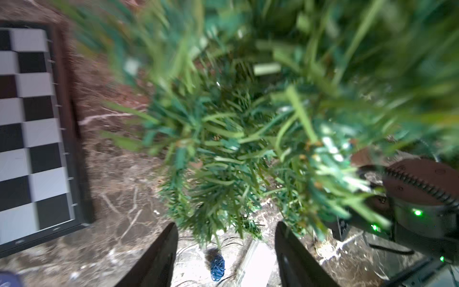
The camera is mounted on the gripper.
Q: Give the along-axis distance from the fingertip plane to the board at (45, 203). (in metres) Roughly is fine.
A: The board is 0.08 metres ahead.
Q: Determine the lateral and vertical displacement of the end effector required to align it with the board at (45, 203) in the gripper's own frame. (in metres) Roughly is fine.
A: Move the gripper 0.22 metres to the left and 0.07 metres down.
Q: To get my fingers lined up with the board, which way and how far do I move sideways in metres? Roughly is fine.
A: Around 0.22 metres to the left.
